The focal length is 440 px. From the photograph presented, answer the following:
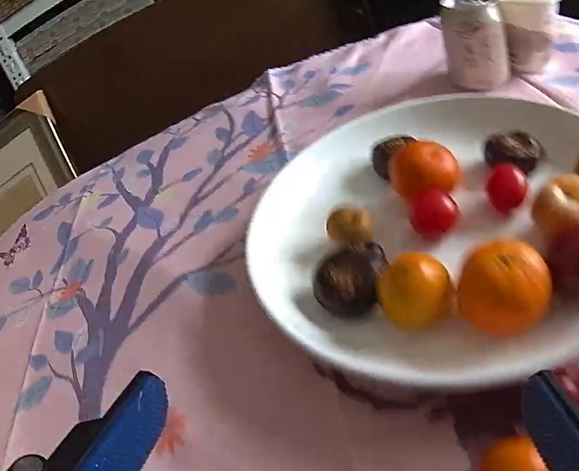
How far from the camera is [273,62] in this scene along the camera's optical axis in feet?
3.542

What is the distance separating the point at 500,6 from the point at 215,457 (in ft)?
1.441

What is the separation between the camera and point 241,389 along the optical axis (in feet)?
0.761

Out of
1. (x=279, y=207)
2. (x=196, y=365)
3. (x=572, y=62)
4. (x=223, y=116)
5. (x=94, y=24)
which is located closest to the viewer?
(x=196, y=365)

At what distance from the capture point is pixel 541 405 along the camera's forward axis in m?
0.087

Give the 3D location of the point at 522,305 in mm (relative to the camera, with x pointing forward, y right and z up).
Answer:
(169, 101, -30)

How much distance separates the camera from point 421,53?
0.487 m

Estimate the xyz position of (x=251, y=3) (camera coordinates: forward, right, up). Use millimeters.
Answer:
(992, -110, 584)

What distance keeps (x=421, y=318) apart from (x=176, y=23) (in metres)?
1.036

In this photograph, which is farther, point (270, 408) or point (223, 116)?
point (223, 116)

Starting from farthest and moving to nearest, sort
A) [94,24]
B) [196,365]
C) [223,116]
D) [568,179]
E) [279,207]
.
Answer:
1. [94,24]
2. [223,116]
3. [279,207]
4. [196,365]
5. [568,179]

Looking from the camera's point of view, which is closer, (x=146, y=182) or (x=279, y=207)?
(x=279, y=207)

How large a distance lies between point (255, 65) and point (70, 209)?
73.1cm

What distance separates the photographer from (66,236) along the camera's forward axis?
45.1 cm

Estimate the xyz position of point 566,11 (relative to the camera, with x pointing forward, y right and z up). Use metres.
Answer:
(1.020, 0.826, 0.713)

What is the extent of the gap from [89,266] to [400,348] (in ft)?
1.003

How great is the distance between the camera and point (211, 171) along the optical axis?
43.9 cm

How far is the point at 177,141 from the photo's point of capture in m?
0.505

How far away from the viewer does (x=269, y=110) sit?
484mm

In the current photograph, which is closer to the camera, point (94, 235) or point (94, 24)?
point (94, 235)

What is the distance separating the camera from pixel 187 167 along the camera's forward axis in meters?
0.464

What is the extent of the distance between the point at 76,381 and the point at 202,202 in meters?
0.196

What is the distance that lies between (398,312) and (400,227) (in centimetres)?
9.0
